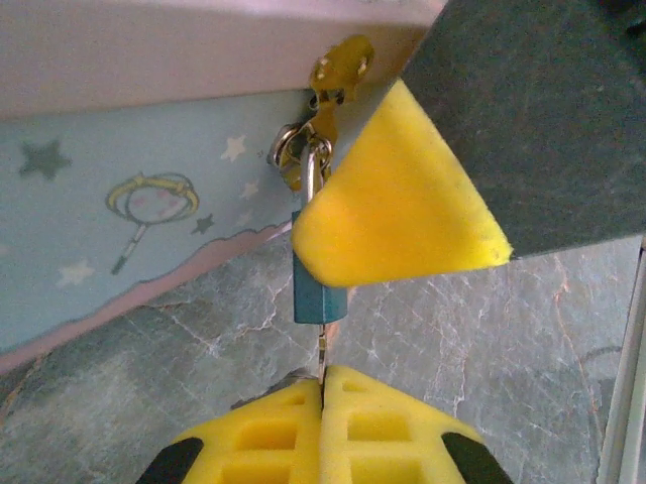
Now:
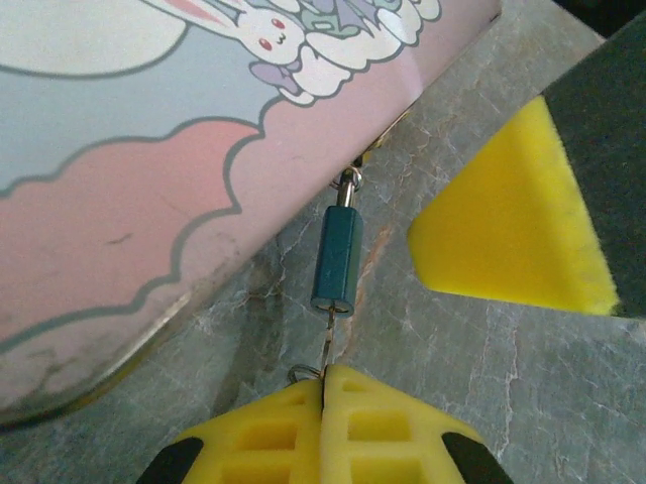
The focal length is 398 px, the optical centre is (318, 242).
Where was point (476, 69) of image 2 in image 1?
hidden
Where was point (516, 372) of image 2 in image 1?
[463, 395]
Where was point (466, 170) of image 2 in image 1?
moved
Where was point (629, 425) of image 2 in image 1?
[560, 443]
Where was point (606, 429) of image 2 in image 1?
[539, 445]
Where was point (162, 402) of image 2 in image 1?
[180, 410]
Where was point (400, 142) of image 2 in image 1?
hidden
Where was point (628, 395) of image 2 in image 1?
[561, 418]
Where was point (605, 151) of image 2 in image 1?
moved
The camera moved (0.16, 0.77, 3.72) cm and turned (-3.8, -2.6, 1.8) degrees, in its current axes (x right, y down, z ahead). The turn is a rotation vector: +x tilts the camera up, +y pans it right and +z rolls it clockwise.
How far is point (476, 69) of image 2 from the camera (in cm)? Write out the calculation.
Same point in image 1: hidden, so can't triangulate
Depth by eye ≈ 28.0 cm
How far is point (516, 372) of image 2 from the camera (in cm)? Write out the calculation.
Same point in image 1: (463, 395)
Lens distortion: small
Corrected for the turn = (463, 395) rotated by (3.8, 2.6, -1.8) degrees = (485, 363)
Shift in x = 485 − 516 = -31 px
Pixels from centre = 485 − 318 = 167 px
Depth = (focal length × move right − pixels from centre × move ahead) ÷ shift = (398 × 0.16 − 167 × 3.72) ÷ (-31) = (63.68 − 621.24) ÷ (-31) = -557.56 ÷ (-31) = 18.0 cm
